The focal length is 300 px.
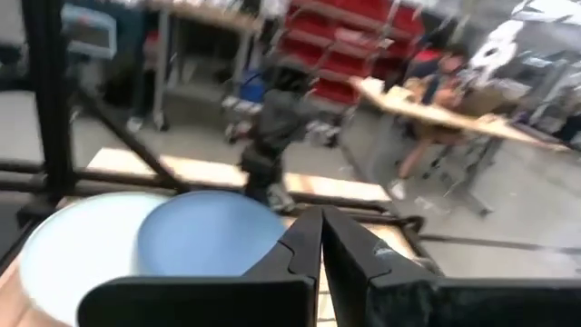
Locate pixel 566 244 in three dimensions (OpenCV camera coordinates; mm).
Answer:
(2411, 709, 2559)

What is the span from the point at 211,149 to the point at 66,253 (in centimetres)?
194.0

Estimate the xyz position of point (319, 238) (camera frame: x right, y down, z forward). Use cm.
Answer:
(0.7, 1.9, 7.6)

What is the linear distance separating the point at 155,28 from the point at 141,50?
24.3 centimetres

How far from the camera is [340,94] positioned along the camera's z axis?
11.806 ft

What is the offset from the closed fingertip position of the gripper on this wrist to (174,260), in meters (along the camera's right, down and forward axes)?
(-0.189, 0.127, 0.333)

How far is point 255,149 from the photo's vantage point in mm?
581

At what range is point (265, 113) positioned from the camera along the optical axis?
402 mm

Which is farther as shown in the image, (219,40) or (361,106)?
(361,106)

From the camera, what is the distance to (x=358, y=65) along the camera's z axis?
137.85 inches

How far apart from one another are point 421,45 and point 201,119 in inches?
126.12

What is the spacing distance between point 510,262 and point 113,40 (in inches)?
126.71

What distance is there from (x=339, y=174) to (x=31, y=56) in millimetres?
2274

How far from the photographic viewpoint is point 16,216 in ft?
1.540

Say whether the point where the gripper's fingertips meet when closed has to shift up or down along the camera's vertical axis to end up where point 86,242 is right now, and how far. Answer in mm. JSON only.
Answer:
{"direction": "down", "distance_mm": 105}

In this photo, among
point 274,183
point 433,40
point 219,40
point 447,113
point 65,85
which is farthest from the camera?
point 433,40

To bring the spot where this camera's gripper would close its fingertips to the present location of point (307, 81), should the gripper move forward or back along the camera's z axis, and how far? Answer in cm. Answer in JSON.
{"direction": "forward", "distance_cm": 33.7}

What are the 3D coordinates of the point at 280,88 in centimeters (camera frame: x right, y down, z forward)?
(-1.7, -11.3, 43.9)

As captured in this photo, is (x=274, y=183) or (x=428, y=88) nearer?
(x=274, y=183)

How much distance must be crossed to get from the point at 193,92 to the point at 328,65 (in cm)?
174.3

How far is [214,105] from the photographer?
3.090 m

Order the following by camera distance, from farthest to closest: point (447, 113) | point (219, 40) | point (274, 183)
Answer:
point (219, 40), point (447, 113), point (274, 183)

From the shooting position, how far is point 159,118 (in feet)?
7.568

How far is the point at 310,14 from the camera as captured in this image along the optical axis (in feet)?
10.543

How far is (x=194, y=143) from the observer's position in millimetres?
2341

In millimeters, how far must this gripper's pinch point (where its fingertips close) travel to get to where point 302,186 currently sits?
659

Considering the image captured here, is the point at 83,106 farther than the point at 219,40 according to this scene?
No
